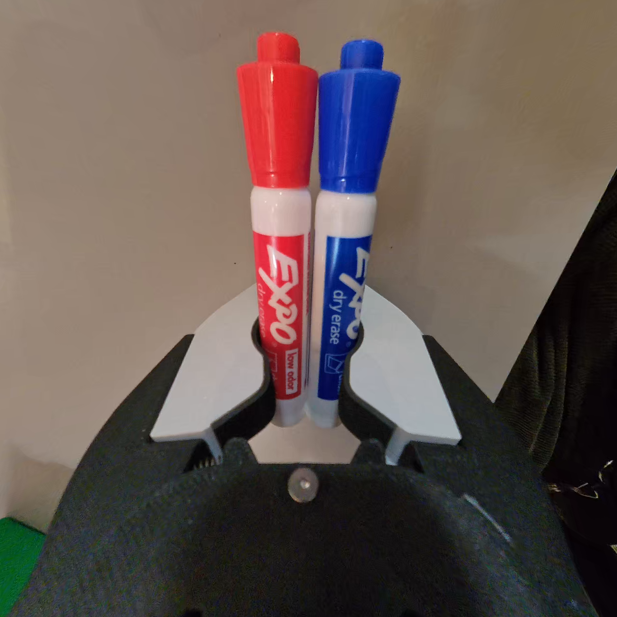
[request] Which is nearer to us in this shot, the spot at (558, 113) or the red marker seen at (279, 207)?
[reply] The red marker seen at (279, 207)
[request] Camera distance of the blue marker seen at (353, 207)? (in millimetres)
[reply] 65 millimetres
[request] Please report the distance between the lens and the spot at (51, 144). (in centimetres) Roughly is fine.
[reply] 15 centimetres
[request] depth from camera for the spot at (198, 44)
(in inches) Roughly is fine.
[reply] 5 inches
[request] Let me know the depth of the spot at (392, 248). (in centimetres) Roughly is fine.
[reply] 14 centimetres
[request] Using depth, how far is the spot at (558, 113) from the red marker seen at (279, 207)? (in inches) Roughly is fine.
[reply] 6 inches
